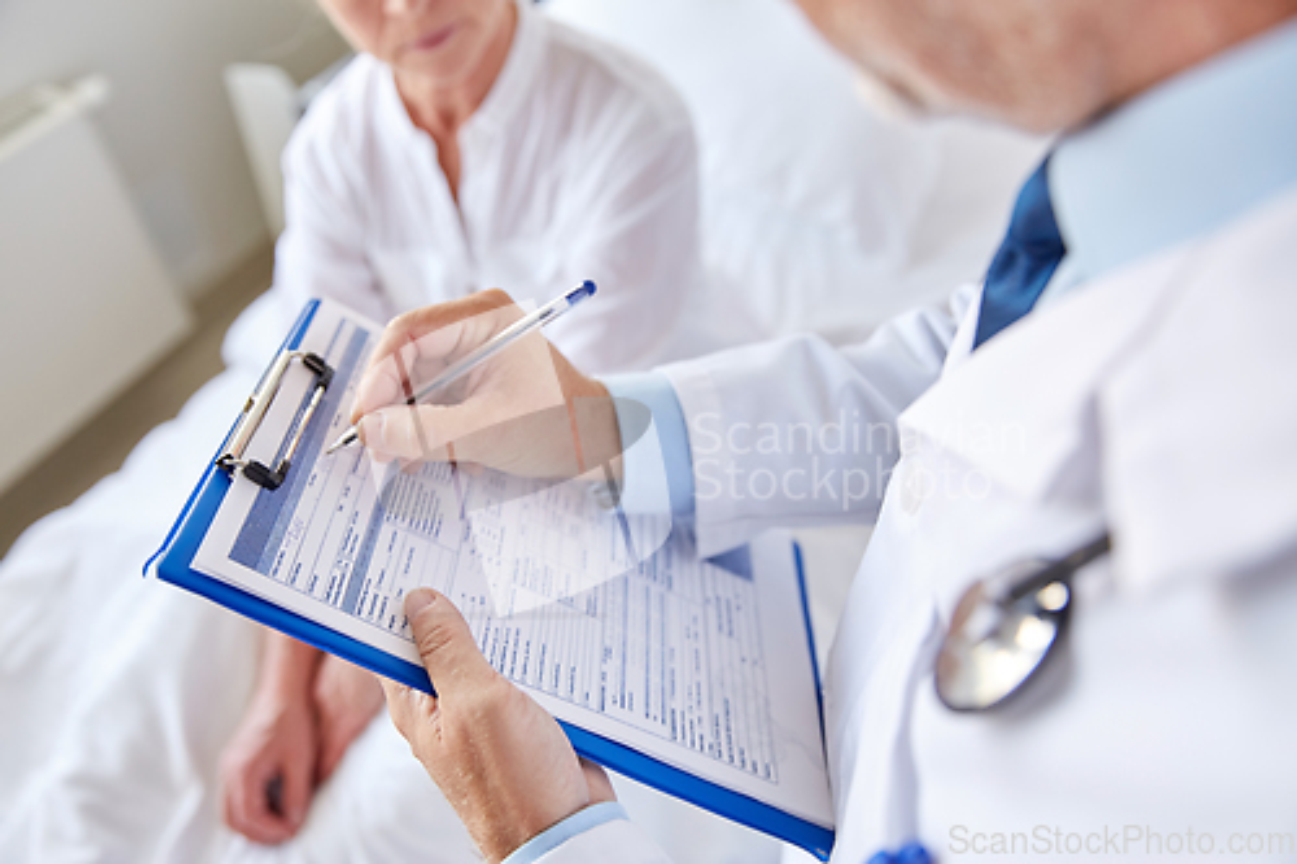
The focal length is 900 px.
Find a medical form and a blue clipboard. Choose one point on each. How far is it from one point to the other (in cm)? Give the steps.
Medical form: pixel (540, 592), depth ≈ 38.9 cm
Blue clipboard: pixel (416, 675), depth ≈ 34.1 cm
Offset across the image ≈ 4.7 cm
Depth offset = 38.9 − 34.1 = 4.8 cm
Total distance = √(offset across the image² + depth offset²) = √(4.7² + 4.8²) = 6.7 cm
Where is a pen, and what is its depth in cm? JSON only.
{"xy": [486, 351], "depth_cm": 39.6}
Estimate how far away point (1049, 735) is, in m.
0.281
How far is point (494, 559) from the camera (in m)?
0.389
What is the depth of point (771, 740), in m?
0.403
